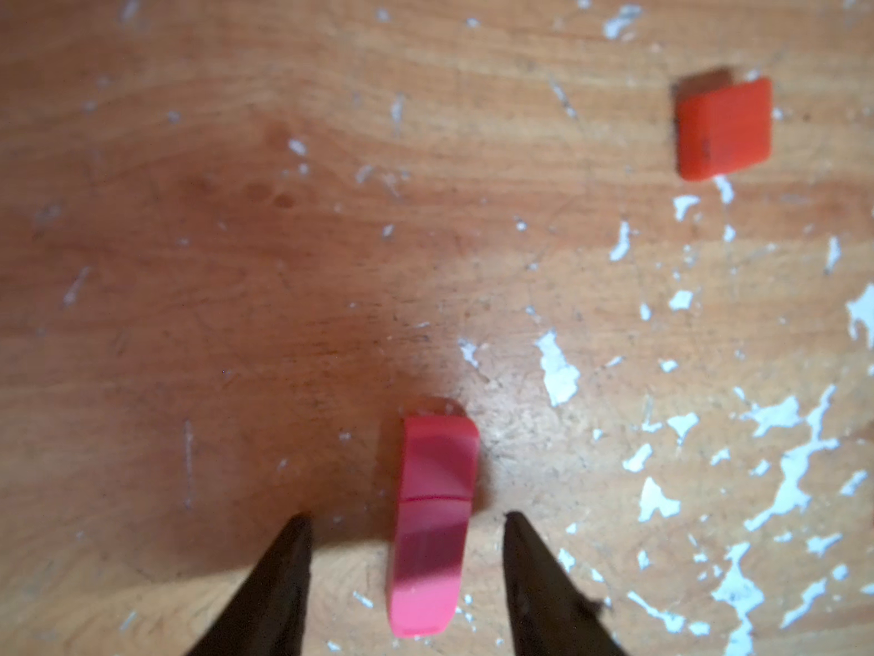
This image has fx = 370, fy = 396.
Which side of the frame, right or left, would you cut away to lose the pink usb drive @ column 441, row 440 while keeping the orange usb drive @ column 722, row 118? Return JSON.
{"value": "left"}
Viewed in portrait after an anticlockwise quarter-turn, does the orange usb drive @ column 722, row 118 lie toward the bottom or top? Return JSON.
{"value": "top"}
